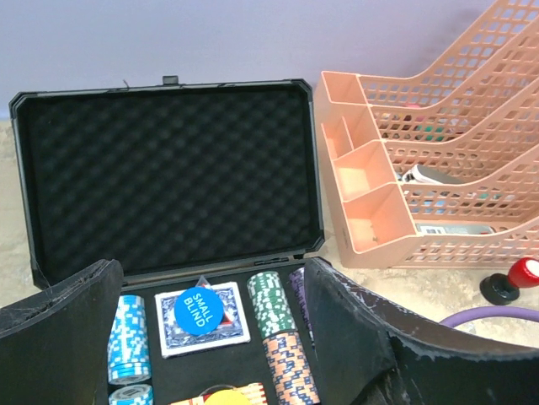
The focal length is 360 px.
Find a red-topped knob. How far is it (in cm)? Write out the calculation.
Position in the image: (528, 274)
Edges: (528, 257), (528, 287)
Span in pixels = 287 - 257 = 30 px
Real span ≈ 3.6 cm
Distance = focal length × real span / span in pixels = 360 × 3.6 / 30 = 43.2 cm
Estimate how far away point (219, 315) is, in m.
0.364
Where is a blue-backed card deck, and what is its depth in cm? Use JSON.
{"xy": [181, 343], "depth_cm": 35.8}
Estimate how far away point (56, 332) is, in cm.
9.1
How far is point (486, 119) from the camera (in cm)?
50.2
